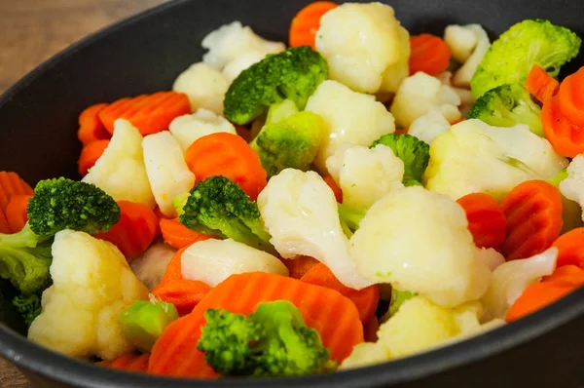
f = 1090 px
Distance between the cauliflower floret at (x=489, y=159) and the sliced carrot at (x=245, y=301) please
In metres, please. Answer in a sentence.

The actual distance between the cauliflower floret at (x=489, y=159) and the sliced carrot at (x=245, y=301) is close to 0.093 metres.

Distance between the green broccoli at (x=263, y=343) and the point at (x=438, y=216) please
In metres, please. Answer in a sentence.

The actual distance between the green broccoli at (x=263, y=343) and the point at (x=438, y=216) is close to 0.055 metres.

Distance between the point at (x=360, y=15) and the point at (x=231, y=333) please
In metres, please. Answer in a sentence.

The actual distance between the point at (x=360, y=15) and the point at (x=231, y=333) is close to 0.157 metres.

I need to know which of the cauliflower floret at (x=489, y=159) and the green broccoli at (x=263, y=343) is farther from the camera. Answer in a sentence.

Seen from the camera, of the cauliflower floret at (x=489, y=159) and the green broccoli at (x=263, y=343) the further one is the cauliflower floret.

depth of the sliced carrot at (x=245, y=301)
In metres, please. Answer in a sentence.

In this image, the depth of the sliced carrot at (x=245, y=301) is roughly 0.288 metres.

